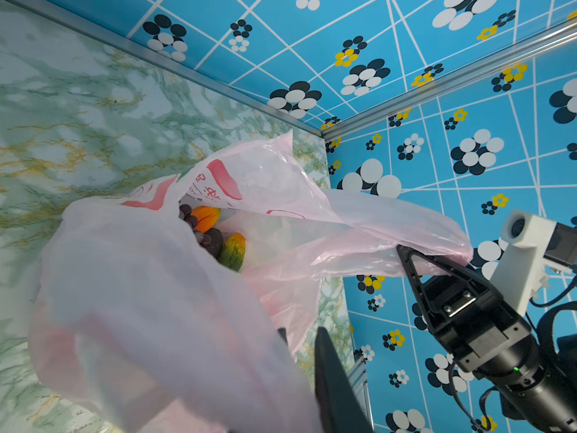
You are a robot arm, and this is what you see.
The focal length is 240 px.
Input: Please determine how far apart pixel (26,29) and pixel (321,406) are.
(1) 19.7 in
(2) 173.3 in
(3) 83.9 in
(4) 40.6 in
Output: 1
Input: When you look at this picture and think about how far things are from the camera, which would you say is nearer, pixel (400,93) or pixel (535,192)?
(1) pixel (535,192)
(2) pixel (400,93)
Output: 1
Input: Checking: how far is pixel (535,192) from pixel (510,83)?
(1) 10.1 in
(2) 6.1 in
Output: 1
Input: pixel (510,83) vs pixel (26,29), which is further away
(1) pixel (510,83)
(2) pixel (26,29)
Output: 1
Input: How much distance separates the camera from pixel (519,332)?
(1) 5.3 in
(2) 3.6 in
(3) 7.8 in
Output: 3
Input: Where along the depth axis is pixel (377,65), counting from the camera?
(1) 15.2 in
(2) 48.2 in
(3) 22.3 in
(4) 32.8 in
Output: 3
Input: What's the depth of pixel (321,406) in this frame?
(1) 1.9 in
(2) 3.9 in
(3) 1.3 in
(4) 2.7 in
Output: 4
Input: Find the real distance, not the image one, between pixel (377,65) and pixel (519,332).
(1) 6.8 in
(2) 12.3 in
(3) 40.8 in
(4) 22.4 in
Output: 4
